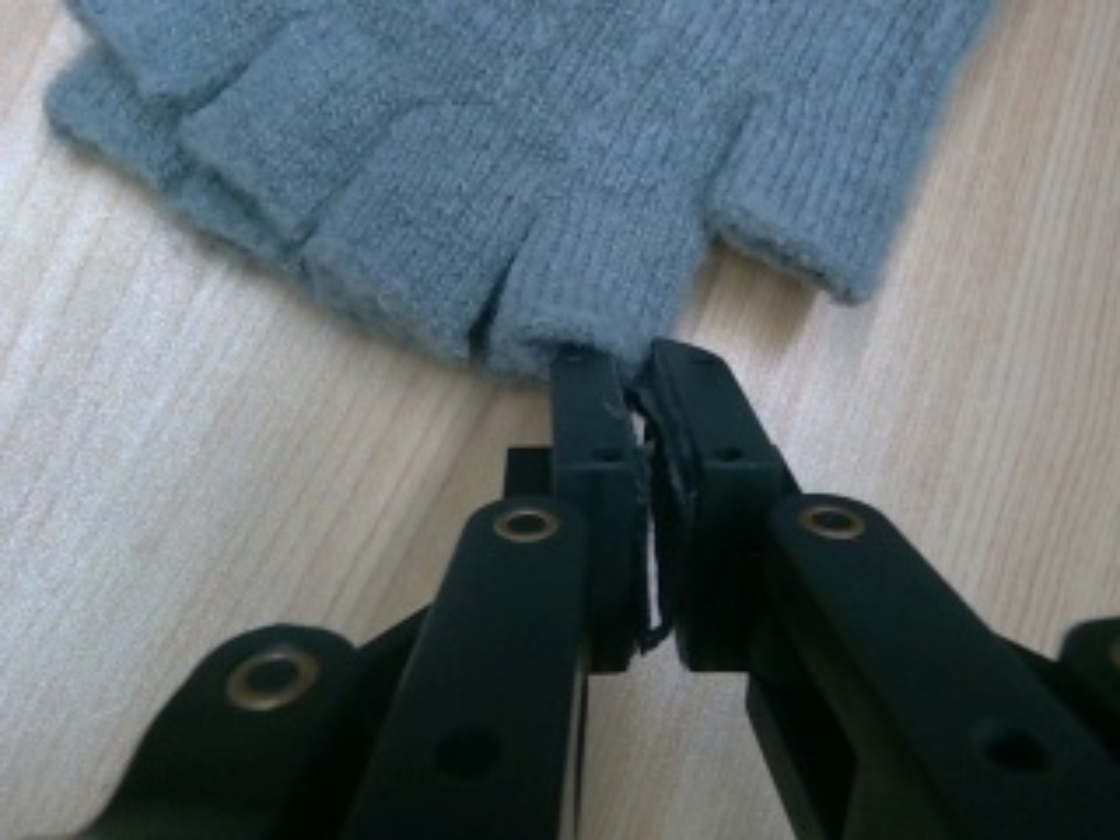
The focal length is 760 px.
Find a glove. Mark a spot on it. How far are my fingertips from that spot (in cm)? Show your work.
Where the fingertips would meet: at (649, 433), depth ~ 11.2 cm
Glove: at (484, 162), depth ~ 10.1 cm
Forward = object depth - fingertip depth = 10.1 - 11.2 = -1.1 cm
Right of the fingertips ~ -2.3 cm
Down from the fingertips ~ -3.6 cm
Total distance = sqrt(forward**2 + right**2 + down**2) = sqrt((-1.1)**2 + (-2.3)**2 + (-3.6)**2) = 4.4 cm
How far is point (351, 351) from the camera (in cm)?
11.2
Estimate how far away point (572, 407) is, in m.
0.087
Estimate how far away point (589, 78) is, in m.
0.108
